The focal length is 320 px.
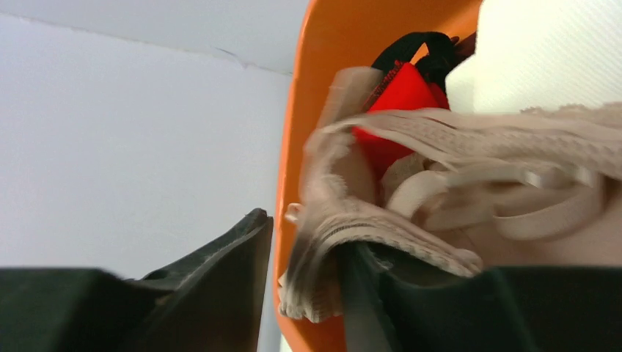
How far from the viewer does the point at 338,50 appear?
0.279 metres

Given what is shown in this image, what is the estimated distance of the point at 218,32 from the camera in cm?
54.6

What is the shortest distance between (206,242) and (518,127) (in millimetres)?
591

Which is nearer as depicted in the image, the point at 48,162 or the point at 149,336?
the point at 149,336

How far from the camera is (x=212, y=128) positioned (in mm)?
628

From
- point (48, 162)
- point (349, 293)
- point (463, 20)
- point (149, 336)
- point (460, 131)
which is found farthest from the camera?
point (48, 162)

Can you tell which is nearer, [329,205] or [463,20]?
[329,205]

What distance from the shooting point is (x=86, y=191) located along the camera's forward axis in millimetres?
555

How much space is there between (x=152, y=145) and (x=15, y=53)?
0.261 meters

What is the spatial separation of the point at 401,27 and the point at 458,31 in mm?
42

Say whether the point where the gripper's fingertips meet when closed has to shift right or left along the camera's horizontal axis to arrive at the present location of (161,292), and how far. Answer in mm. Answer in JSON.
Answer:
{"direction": "left", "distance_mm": 17}

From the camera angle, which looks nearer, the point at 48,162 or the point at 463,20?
the point at 463,20

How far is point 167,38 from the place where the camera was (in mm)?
578

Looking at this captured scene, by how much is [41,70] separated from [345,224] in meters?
0.676

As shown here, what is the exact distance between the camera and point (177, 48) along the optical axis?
2.010 feet

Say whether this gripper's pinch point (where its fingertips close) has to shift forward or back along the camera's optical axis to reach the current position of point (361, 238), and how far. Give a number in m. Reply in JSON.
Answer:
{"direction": "back", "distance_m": 0.052}

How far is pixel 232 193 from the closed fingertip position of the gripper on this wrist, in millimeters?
507

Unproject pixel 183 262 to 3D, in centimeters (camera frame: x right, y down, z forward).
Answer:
(-3.3, 2.3, 8.5)

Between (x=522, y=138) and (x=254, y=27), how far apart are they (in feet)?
1.657

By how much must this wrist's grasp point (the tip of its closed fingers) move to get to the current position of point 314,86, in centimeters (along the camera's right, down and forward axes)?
(0.8, -9.9, 13.7)

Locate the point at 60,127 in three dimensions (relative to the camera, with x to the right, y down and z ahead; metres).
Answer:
(-0.432, -0.084, 0.548)

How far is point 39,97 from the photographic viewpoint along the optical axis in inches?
21.28

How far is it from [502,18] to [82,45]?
68.2cm

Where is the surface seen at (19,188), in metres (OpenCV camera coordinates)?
(-0.483, 0.021, 0.525)

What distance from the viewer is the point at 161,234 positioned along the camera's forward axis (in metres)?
0.588

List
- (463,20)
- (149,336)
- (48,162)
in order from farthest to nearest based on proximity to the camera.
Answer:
(48,162), (463,20), (149,336)

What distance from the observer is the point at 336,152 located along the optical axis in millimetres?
132
